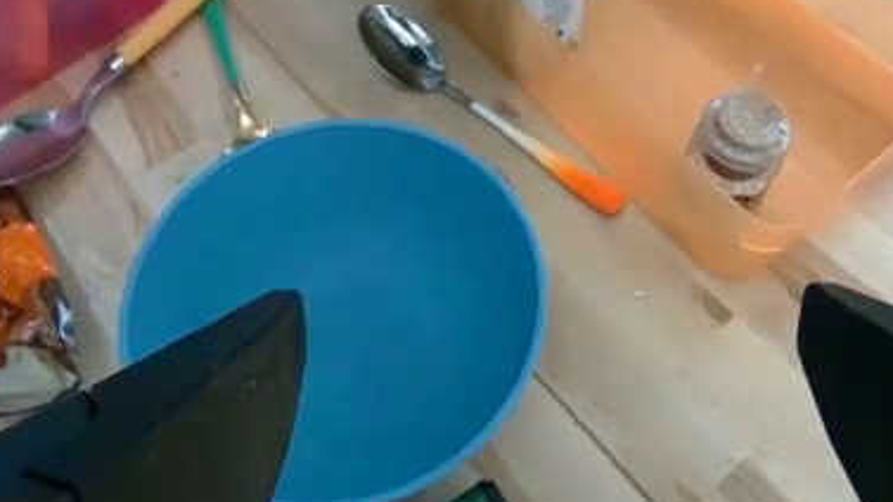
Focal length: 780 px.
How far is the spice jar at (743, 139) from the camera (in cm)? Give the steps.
True size ≈ 4.0 cm
Opposite edges: (709, 105), (776, 172)
Size in pixels = √((776 - 709)² + (172 - 105)²) = 95 px
Depth = focal length · true size / size in pixels = 780 · 4.0 / 95 = 32.8 cm
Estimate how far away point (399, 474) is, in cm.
27.8
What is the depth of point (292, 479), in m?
0.276
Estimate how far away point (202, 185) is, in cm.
29.4
